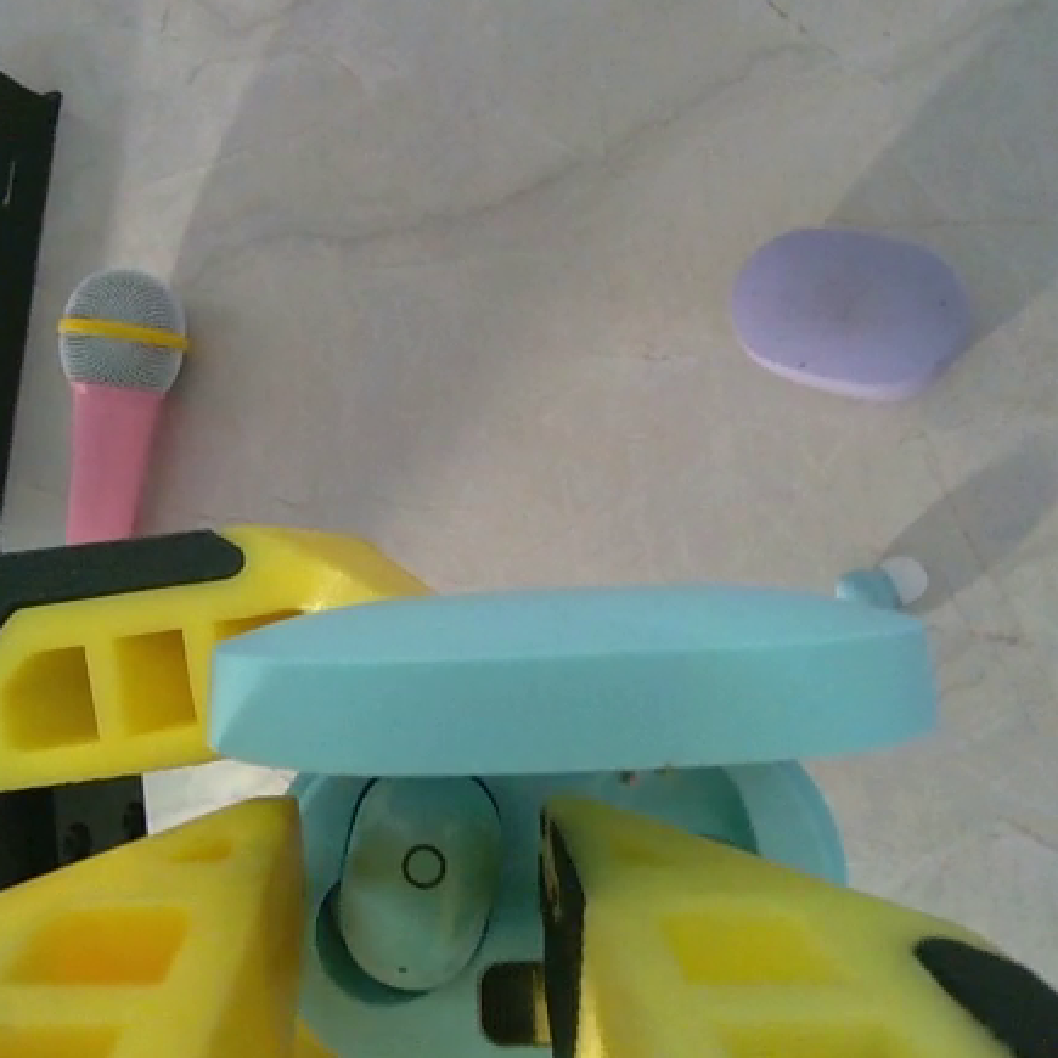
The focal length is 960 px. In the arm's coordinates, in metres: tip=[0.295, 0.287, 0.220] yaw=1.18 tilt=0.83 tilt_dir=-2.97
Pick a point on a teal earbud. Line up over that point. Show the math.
Teal earbud: at (417, 896)
Going straight down, the gripper lands at: (419, 847)
Offset right in the picture ≈ 0.000 m
Offset up in the picture ≈ -0.004 m
Picture right, in the arm's axes = (cos(yaw), sin(yaw)) = (cos(1.18), sin(1.18)) = (0.381, 0.925)
Picture up, in the arm's axes = (-sin(yaw), cos(yaw)) = (-0.925, 0.381)
Move = offset right · picture right + offset up · picture up = 0.000 · (0.381, 0.925) + (-0.004) · (-0.925, 0.381) = (0.004, -0.002) m
Goal = tip + move = (0.295, 0.287) + (0.004, -0.002) = (0.299, 0.285) m
Distance to move = √(0.004² + (-0.002)²) = 0.004 m
Already lined up (within 0.02 m)? 0.004 < 0.02, so yes
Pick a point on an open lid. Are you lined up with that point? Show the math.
Open lid: at (572, 674)
Going straight down, the gripper lands at: (419, 847)
Offset right in the picture ≈ 0.026 m
Offset up in the picture ≈ 0.015 m
Picture right, in the arm's axes = (cos(yaw), sin(yaw)) = (cos(1.18), sin(1.18)) = (0.381, 0.925)
Picture up, in the arm's axes = (-sin(yaw), cos(yaw)) = (-0.925, 0.381)
Move = offset right · picture right + offset up · picture up = 0.026 · (0.381, 0.925) + 0.015 · (-0.925, 0.381) = (-0.004, 0.030) m
Goal = tip + move = (0.295, 0.287) + (-0.004, 0.030) = (0.291, 0.317) m
Distance to move = √((-0.004)² + 0.030²) = 0.030 m
Lined up (within 0.02 m)? 0.030 ≥ 0.02, so no
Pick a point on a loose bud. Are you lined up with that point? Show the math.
Loose bud: at (884, 580)
Going straight down, the gripper lands at: (419, 847)
Offset right in the picture ≈ 0.031 m
Offset up in the picture ≈ 0.044 m
Picture right, in the arm's axes = (cos(yaw), sin(yaw)) = (cos(1.18), sin(1.18)) = (0.381, 0.925)
Picture up, in the arm's axes = (-sin(yaw), cos(yaw)) = (-0.925, 0.381)
Move = offset right · picture right + offset up · picture up = 0.031 · (0.381, 0.925) + 0.044 · (-0.925, 0.381) = (-0.029, 0.045) m
Goal = tip + move = (0.295, 0.287) + (-0.029, 0.045) = (0.266, 0.332) m
Distance to move = √((-0.029)² + 0.045²) = 0.054 m
Lined up (within 0.02 m)? 0.054 ≥ 0.02, so no
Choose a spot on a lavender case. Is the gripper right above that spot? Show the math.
Lavender case: at (852, 317)
Going straight down, the gripper lands at: (419, 847)
Offset right in the picture ≈ 0.031 m
Offset up in the picture ≈ 0.111 m
Picture right, in the arm's axes = (cos(yaw), sin(yaw)) = (cos(1.18), sin(1.18)) = (0.381, 0.925)
Picture up, in the arm's axes = (-sin(yaw), cos(yaw)) = (-0.925, 0.381)
Move = offset right · picture right + offset up · picture up = 0.031 · (0.381, 0.925) + 0.111 · (-0.925, 0.381) = (-0.091, 0.071) m
Goal = tip + move = (0.295, 0.287) + (-0.091, 0.071) = (0.204, 0.358) m
Distance to move = √((-0.091)² + 0.071²) = 0.115 m
Lined up (within 0.02 m)? 0.115 ≥ 0.02, so no
